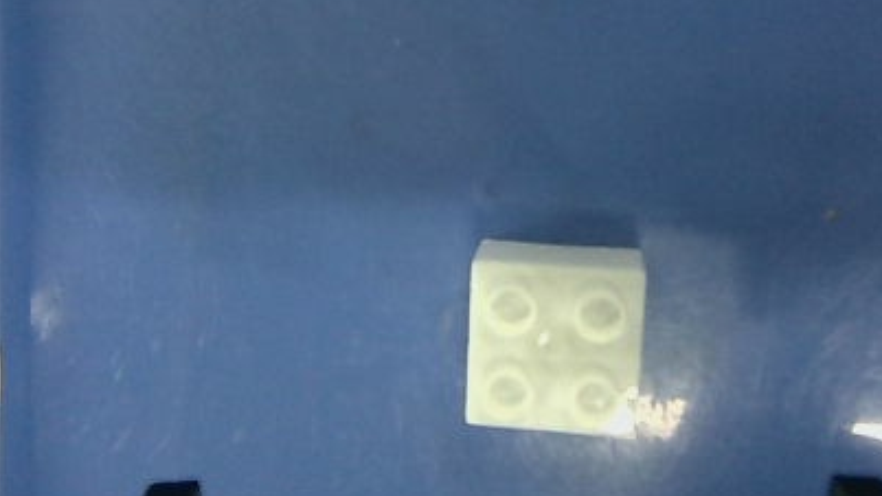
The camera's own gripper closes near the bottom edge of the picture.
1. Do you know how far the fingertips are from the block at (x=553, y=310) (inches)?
1.6
